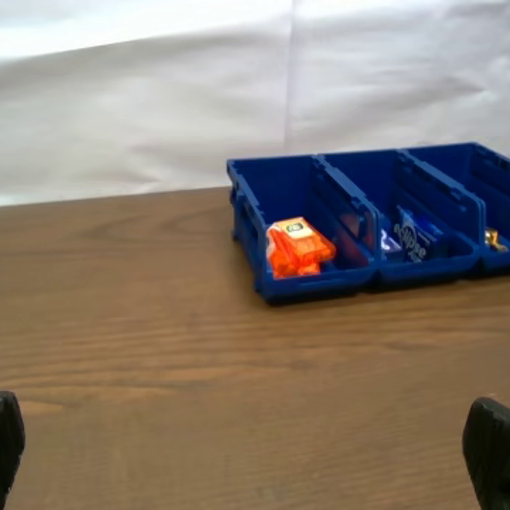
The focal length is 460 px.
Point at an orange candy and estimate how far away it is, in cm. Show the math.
Pixel: (298, 248)
Edges: (267, 250), (331, 243)
Apparent size = √((331 − 267)² + (250 − 243)²) = 64 px
True size ≈ 5.7 cm
Distance = focal length × true size / apparent size = 460 × 5.7 / 64 = 41.0 cm
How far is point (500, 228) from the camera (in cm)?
48.1
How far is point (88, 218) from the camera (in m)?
0.549
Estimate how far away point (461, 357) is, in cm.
34.9
